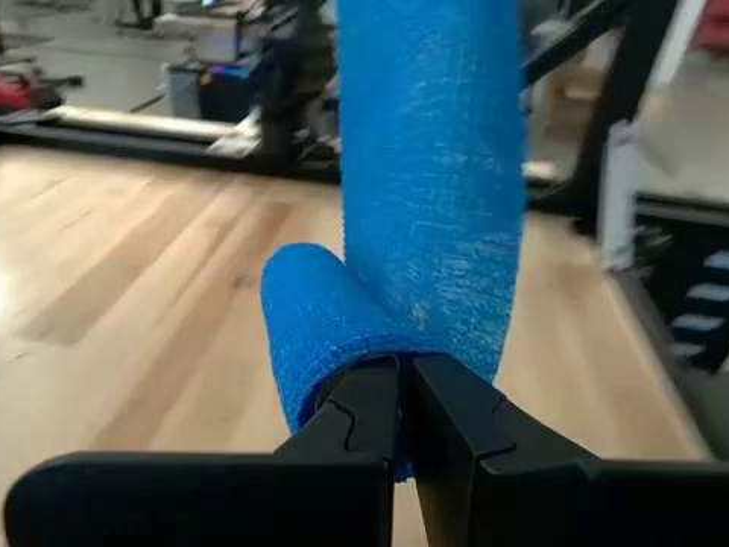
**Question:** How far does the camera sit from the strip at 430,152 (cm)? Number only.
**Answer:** 13.0

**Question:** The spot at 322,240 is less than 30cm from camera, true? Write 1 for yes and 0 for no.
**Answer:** 0

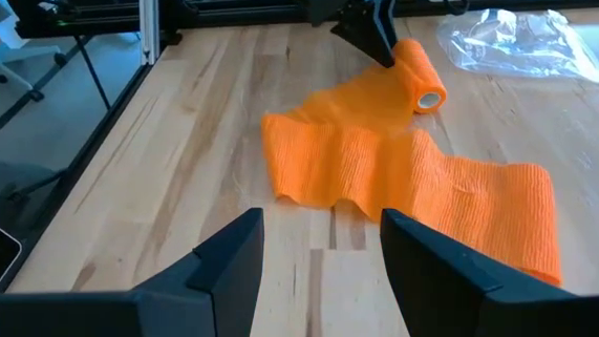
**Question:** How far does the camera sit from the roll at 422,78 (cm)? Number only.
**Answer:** 34.9

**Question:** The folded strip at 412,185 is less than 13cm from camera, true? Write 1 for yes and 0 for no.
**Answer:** 0

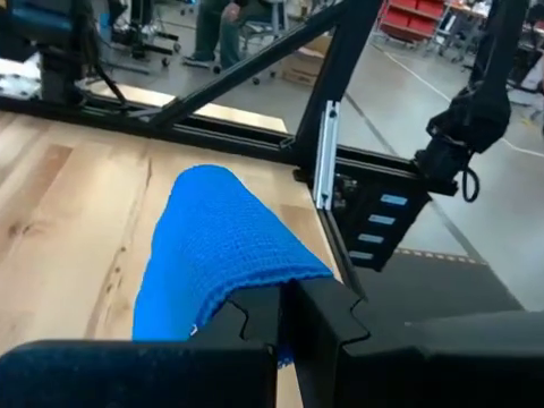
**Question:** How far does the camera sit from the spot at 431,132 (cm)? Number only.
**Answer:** 63.8

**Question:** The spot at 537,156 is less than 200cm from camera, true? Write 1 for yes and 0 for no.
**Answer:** 0

